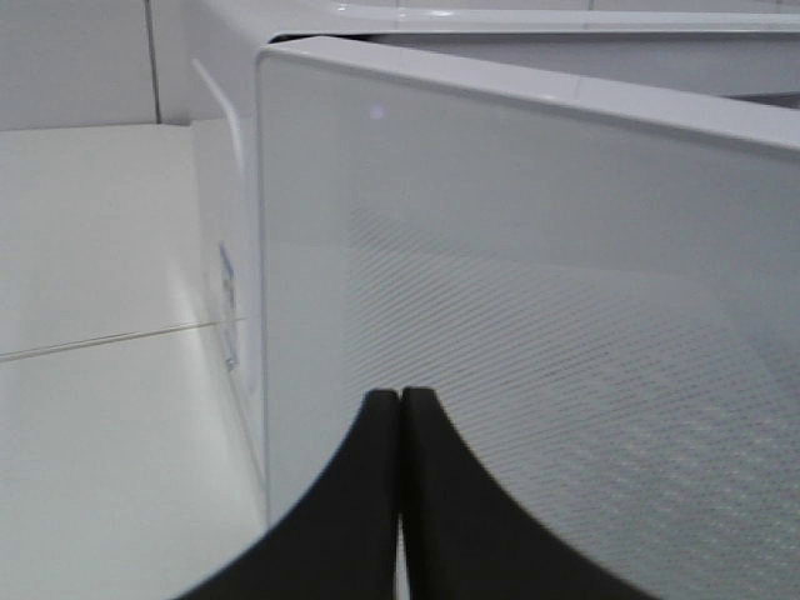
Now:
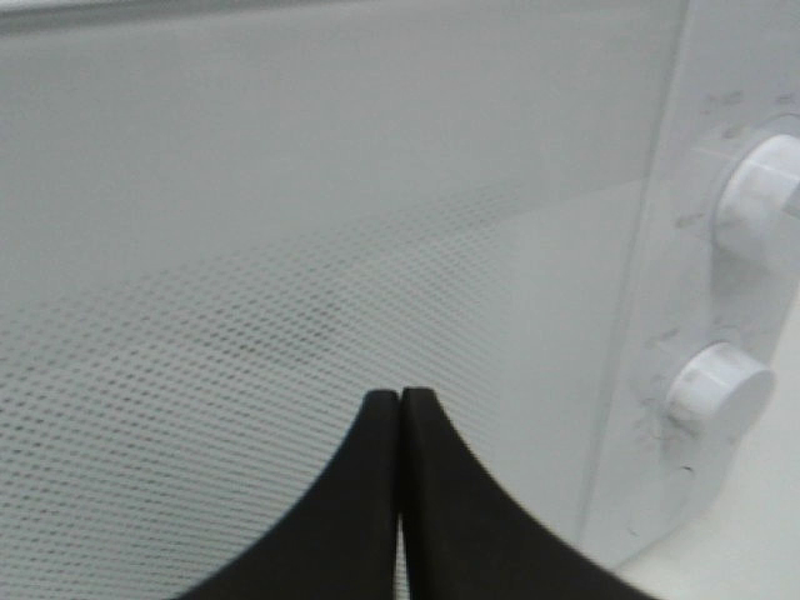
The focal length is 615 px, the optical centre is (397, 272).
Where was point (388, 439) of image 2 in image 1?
on the gripper
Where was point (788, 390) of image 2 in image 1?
out of view
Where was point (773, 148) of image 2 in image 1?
out of view
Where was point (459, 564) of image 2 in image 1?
on the gripper
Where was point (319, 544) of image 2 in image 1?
on the gripper
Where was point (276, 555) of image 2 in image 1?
on the gripper
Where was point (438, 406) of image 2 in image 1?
on the gripper
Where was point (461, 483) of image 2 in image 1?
on the gripper
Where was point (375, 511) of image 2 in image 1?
on the gripper
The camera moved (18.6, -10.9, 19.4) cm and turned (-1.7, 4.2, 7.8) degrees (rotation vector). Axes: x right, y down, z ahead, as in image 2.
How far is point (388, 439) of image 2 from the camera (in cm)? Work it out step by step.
In image 1: it moves with the camera, so can't triangulate
Estimated depth ≈ 9.6 cm
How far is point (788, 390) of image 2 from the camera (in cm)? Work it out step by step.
In image 1: out of view, so can't triangulate
Estimated depth ≈ 36.5 cm
